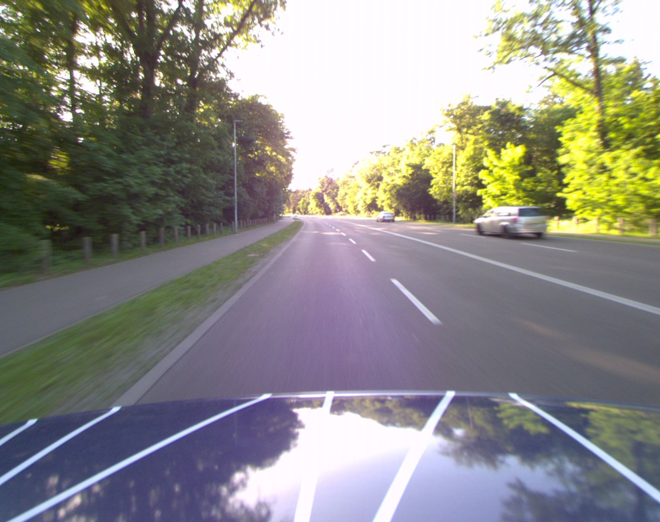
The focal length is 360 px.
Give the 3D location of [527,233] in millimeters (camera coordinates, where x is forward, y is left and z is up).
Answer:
(14236, -7944, 1122)

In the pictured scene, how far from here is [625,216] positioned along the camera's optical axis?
63.5 feet

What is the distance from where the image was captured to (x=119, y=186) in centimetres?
1345

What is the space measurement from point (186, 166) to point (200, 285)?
425 inches

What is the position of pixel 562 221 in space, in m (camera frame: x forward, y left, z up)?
(13.75, -9.06, 1.59)

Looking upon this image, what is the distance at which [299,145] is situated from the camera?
49.7 meters

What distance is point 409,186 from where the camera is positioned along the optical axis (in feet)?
165

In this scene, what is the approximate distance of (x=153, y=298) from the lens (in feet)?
24.2

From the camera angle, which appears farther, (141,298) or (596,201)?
(596,201)

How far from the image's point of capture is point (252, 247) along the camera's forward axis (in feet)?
54.5

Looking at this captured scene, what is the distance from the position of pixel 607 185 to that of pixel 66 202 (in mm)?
26629

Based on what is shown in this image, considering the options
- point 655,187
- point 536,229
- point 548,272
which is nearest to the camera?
point 548,272

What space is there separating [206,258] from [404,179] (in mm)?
42495

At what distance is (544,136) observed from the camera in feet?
113

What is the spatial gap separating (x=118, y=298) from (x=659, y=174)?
23.7m

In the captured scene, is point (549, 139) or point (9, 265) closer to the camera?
point (9, 265)

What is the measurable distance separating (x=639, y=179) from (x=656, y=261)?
42.6 ft

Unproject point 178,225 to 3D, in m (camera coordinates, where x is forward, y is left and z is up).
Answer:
(18.50, 7.88, 1.89)

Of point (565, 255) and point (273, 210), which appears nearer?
point (565, 255)

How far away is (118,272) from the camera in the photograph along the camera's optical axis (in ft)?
34.3

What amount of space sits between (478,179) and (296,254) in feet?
91.5

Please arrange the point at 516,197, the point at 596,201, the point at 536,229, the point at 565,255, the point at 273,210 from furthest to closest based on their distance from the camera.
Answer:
1. the point at 273,210
2. the point at 516,197
3. the point at 596,201
4. the point at 536,229
5. the point at 565,255

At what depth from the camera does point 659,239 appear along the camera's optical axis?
16.2m
